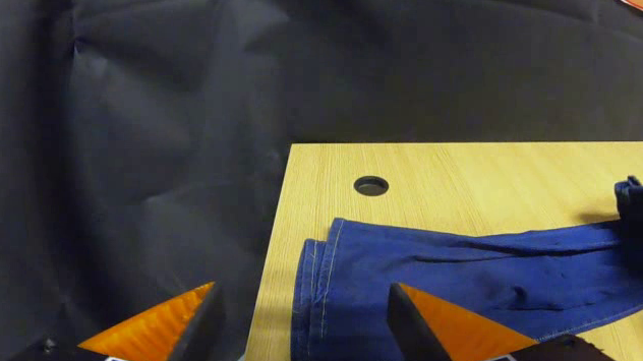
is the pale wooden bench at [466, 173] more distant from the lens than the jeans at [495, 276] yes
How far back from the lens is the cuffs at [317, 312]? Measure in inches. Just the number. 12.4
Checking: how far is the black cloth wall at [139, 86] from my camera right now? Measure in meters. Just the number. 0.470
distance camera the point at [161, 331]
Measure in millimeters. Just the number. 99
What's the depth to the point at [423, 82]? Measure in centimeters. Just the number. 53.2
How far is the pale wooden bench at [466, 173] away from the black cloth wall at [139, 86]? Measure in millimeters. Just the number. 598
